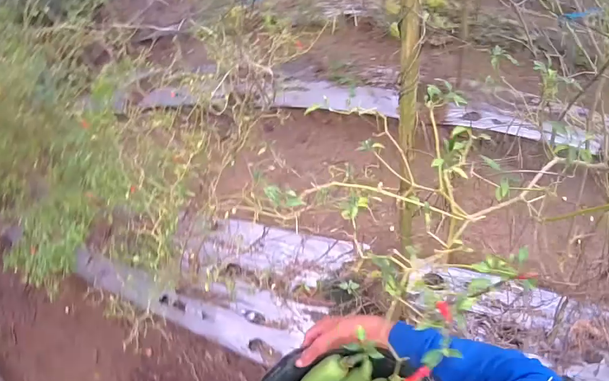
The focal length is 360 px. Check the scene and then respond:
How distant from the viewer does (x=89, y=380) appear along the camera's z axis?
139.4 centimetres

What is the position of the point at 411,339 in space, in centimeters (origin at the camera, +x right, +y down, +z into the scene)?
(14.4, 19.5, 44.0)

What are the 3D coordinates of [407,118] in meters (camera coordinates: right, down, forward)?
(0.182, -0.131, 0.620)

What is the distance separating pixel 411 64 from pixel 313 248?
1110 millimetres

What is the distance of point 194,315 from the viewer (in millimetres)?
1434

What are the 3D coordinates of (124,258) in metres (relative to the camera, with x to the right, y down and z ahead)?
(-0.796, 0.278, 1.440)

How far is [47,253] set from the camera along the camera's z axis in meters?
0.97

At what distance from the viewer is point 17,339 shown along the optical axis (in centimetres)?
159.6

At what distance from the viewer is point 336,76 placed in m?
2.38

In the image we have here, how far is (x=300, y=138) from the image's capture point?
7.438 feet

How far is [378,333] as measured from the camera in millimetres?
512

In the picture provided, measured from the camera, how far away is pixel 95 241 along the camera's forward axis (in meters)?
1.74

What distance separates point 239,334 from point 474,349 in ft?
3.83

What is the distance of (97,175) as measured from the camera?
3.432ft
